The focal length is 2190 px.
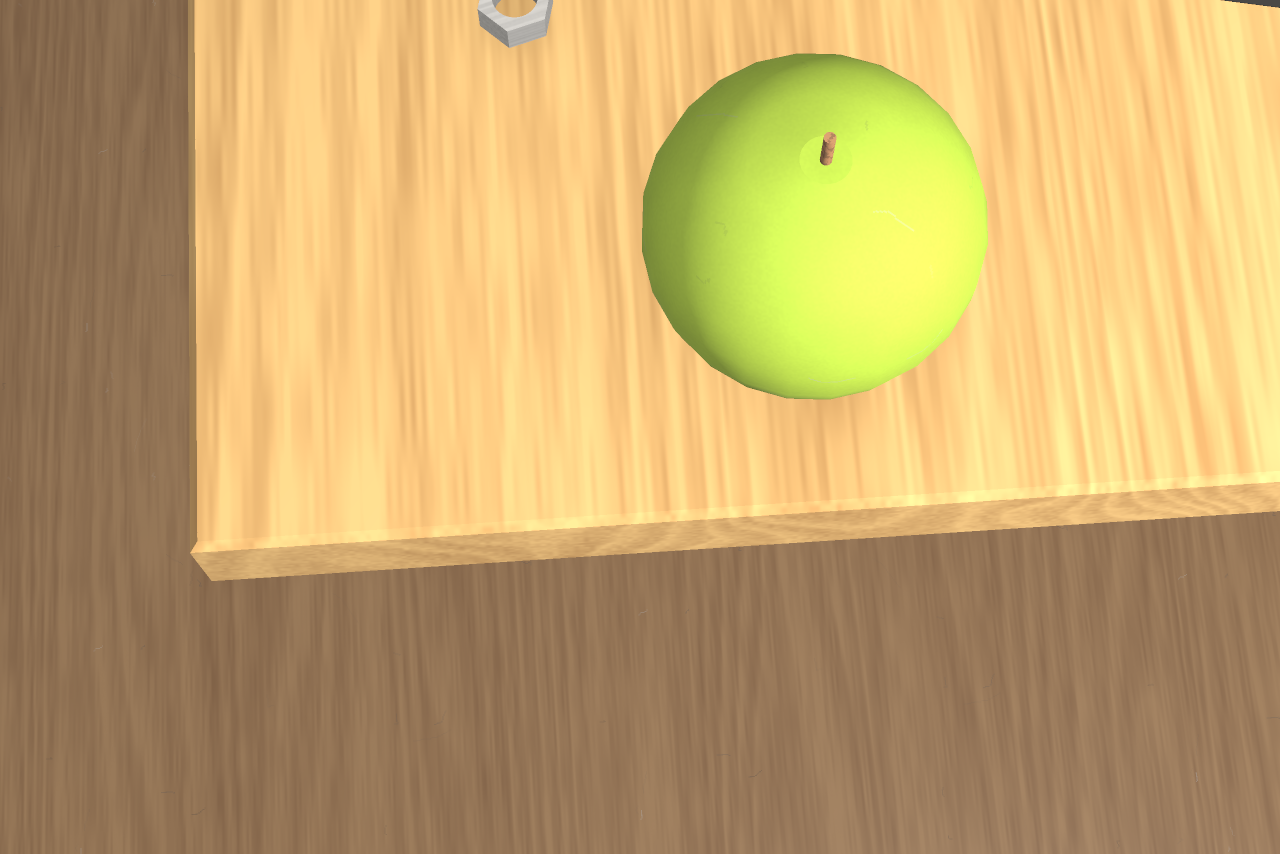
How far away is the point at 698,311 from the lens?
450 mm

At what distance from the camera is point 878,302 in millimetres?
439

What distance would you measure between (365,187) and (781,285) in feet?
0.394

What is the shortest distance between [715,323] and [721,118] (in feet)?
0.137

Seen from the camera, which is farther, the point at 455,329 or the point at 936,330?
the point at 455,329

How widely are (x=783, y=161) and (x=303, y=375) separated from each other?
0.415 feet

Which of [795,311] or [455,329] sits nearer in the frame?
[795,311]

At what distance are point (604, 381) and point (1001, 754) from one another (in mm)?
819

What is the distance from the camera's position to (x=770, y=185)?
43.6 centimetres

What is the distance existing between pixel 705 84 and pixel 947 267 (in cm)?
9.9

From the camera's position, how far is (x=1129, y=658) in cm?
127.6

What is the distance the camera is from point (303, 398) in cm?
49.3

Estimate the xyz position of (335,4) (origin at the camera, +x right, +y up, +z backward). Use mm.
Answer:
(-73, 101, -523)

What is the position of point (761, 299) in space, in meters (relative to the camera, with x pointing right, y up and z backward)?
(0.024, 0.026, -0.439)

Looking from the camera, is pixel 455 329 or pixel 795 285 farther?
pixel 455 329

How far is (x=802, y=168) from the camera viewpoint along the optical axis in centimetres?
43.6

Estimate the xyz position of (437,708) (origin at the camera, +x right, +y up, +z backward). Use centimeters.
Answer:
(-11.7, -16.3, -126.8)

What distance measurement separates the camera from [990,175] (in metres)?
0.509

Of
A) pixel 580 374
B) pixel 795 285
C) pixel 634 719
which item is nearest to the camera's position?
pixel 795 285

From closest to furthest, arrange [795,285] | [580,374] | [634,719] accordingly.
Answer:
[795,285], [580,374], [634,719]

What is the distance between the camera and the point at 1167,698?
4.163 feet

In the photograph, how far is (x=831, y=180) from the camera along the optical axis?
435mm
